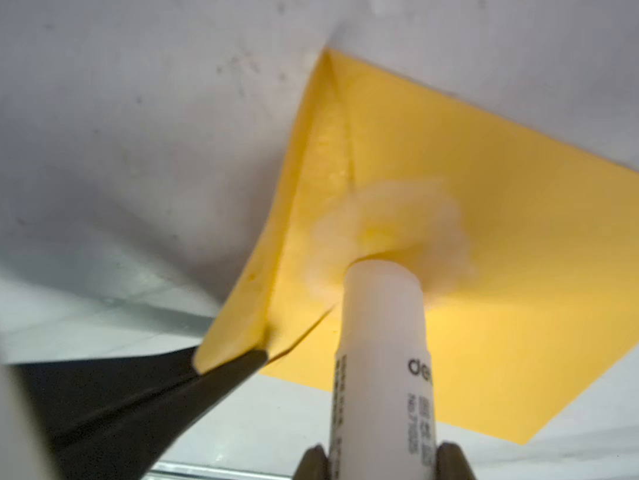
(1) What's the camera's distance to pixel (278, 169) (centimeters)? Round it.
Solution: 10 cm
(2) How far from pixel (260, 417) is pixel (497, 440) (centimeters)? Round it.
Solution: 10 cm
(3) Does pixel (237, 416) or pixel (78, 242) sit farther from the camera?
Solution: pixel (237, 416)
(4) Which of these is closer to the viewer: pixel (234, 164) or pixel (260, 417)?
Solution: pixel (234, 164)
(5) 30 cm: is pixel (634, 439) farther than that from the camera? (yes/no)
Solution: no
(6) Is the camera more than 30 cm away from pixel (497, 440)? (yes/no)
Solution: no
